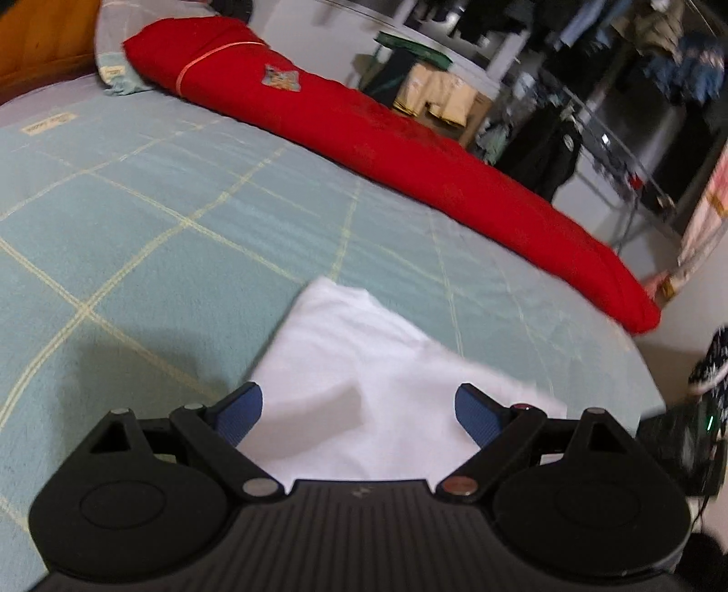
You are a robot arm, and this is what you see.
Question: i need the depth for the spot at x=154, y=380
Answer: about 7.4 in

Question: Next: the spot at x=405, y=40 or the spot at x=599, y=226, which is closer to the camera?
Answer: the spot at x=405, y=40

Question: Is the spot at x=122, y=203 nearer to the camera than the spot at x=599, y=344, or the other way round?
Answer: the spot at x=122, y=203

